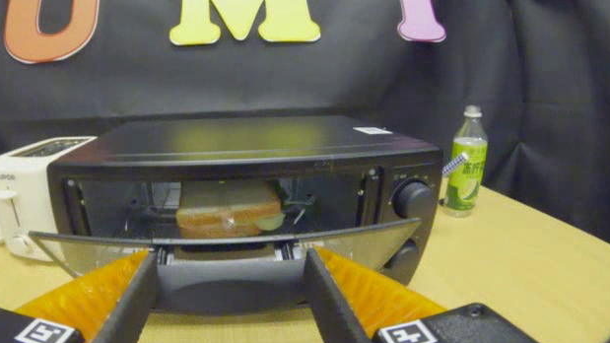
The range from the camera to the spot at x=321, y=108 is twenty-eight inches.
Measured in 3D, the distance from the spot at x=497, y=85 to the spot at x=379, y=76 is seventeen inches.
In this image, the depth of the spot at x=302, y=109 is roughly twenty-eight inches.
